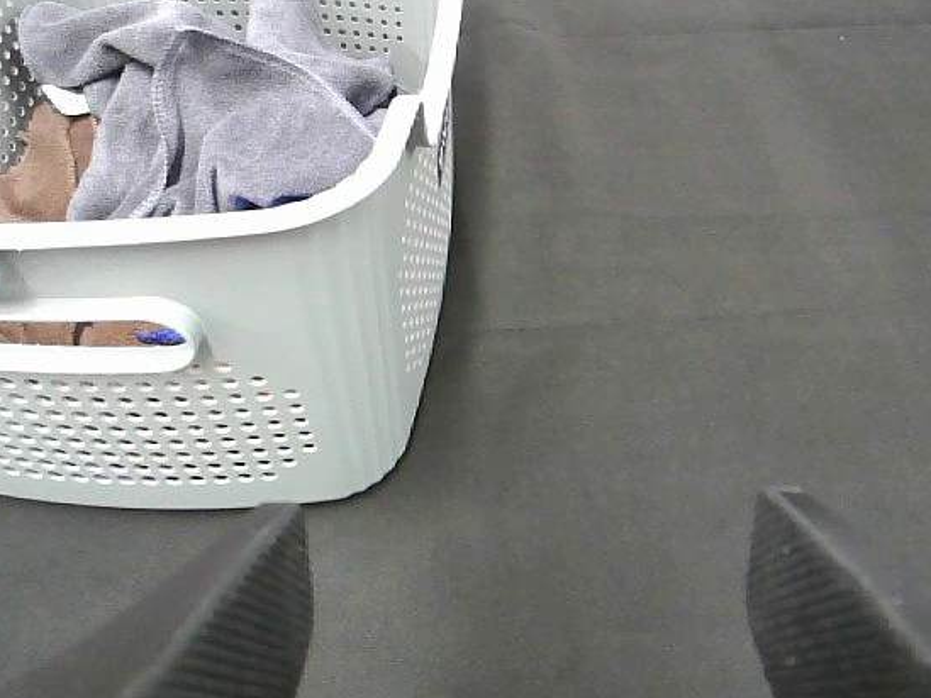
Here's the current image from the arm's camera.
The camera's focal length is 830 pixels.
What lateral offset do the fingertips have to make up to be aligned with the grey perforated basket near (323, 331) in inches? Answer in a sentence.
Answer: The lateral move that lines the hand up with the grey perforated basket near (323, 331) is 2.7 in left.
Please report the left/right offset of the slate blue-grey towel near (204, 112) from the gripper. [inches] Answer in a sentence.
Answer: Relative to the jaws, the side-to-side position of the slate blue-grey towel near (204, 112) is 6.4 in left.
Tell me the sideways offset of the brown cloth near (24, 180) relative to the end effector. [inches] Answer in a sentence.
Answer: With respect to the gripper tips, the lateral displacement of the brown cloth near (24, 180) is 10.2 in left.
Tell me how much farther the gripper must advance to line up with the brown cloth near (24, 180). [inches] Answer in a sentence.
Answer: The approach depth from the fingertips to the brown cloth near (24, 180) is about 13.8 in.
Tell me whether the jaws would still fall short of the slate blue-grey towel near (204, 112) once pushed 18 in along their axis.
Answer: No.
